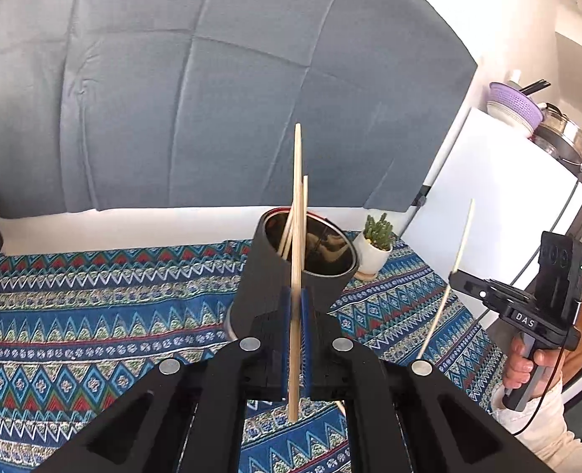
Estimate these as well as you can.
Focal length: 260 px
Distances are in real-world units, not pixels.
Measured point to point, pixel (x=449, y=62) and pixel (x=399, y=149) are 31.6 cm apart.
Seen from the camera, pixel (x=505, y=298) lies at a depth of 17.7 cm.
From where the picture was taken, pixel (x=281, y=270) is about 21.4 cm away.
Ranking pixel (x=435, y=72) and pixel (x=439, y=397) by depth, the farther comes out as pixel (x=435, y=72).
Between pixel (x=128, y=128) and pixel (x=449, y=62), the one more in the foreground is pixel (x=128, y=128).
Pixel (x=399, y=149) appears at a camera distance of 63.6 cm.
